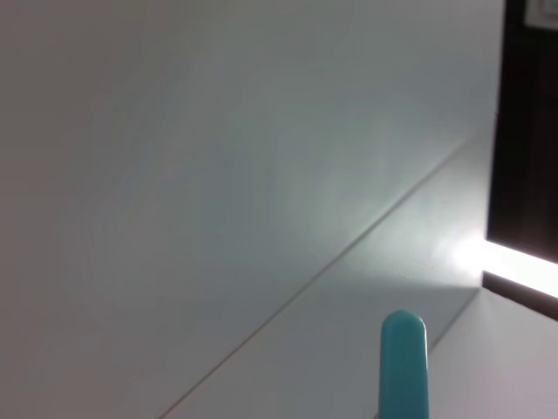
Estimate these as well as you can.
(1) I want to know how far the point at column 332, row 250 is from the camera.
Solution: 24.8 in.
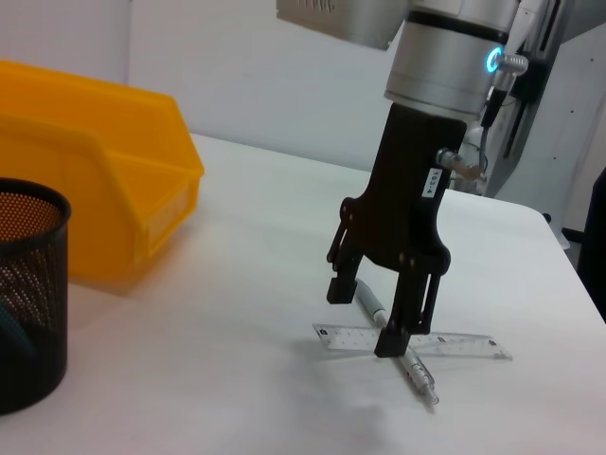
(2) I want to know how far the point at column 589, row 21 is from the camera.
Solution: 68.8 in.
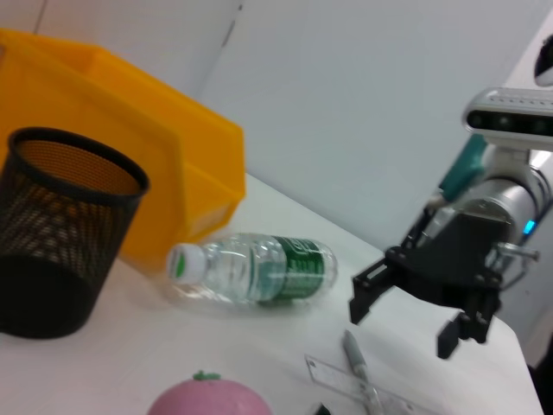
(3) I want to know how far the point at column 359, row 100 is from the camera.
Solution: 31.2 in.
